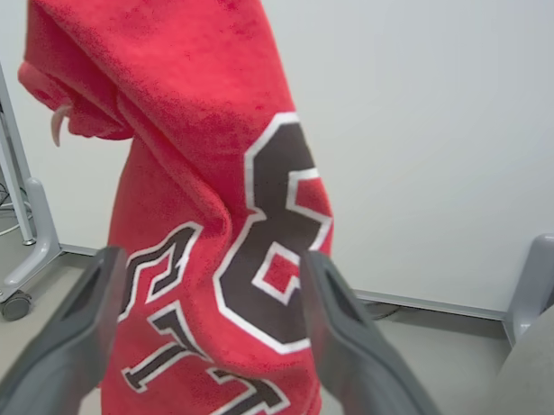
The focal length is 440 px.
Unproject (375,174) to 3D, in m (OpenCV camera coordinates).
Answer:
(0.152, -0.051, 0.731)

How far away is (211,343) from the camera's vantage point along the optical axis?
123 millimetres

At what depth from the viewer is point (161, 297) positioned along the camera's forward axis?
5.21 inches

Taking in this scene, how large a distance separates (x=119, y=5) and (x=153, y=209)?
60mm

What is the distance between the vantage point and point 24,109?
80.9cm

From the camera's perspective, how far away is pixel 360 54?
0.654 metres

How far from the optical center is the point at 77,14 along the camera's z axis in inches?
3.91

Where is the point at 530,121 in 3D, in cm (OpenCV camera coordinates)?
(34.1, -11.5, 65.2)

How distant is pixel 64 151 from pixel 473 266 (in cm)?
77.3

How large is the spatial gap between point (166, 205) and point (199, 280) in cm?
2.7

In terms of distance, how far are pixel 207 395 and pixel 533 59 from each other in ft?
2.102

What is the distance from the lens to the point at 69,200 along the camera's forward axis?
2.920 feet

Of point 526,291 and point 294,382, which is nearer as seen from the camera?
point 294,382

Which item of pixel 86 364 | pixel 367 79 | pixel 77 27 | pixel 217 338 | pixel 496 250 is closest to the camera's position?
pixel 86 364

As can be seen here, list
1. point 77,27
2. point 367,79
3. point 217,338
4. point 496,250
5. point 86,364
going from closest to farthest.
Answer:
point 86,364 → point 77,27 → point 217,338 → point 367,79 → point 496,250

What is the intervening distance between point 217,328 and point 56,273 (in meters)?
0.992

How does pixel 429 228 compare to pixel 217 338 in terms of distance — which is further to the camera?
pixel 429 228

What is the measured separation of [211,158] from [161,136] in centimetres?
1.5

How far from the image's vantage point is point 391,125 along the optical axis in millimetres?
690

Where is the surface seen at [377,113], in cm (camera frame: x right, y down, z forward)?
(14.6, -13.7, 68.7)

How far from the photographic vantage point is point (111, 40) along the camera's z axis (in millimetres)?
104

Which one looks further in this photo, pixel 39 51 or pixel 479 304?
pixel 479 304

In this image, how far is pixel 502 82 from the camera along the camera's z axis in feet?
2.087
